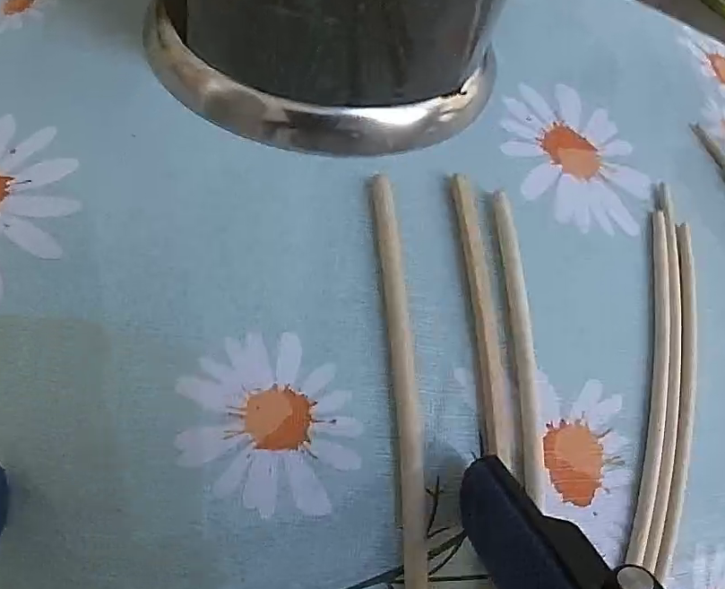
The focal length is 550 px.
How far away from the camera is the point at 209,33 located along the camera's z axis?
130mm

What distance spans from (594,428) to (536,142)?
0.09 meters

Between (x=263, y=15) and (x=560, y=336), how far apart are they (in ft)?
0.36

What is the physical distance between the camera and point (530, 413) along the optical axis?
13.0 centimetres

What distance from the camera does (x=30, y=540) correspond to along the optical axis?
9.2 centimetres

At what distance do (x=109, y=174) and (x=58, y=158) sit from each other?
1.7 cm

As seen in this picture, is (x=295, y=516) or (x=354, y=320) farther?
(x=354, y=320)

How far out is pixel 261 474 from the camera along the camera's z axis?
0.11 m

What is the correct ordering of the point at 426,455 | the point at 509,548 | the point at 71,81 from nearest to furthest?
the point at 509,548
the point at 426,455
the point at 71,81

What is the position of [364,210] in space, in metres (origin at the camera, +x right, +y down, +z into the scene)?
(0.001, -0.022, 0.144)

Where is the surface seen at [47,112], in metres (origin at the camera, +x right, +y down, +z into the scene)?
(-0.089, -0.055, 0.136)

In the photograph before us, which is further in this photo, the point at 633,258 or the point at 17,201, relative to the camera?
the point at 633,258

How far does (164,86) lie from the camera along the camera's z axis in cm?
14.8

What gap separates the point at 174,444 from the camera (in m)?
0.11

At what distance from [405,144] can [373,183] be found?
0.055 ft

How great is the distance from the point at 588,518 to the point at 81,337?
130 millimetres

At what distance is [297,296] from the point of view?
0.424ft

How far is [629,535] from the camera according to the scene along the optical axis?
0.405ft

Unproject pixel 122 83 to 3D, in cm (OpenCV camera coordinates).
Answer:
(-6.9, -6.4, 14.6)

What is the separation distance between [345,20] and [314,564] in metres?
0.12

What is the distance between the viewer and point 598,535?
0.12 meters

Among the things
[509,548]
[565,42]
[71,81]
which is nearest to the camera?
[509,548]

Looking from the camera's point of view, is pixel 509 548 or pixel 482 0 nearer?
pixel 509 548
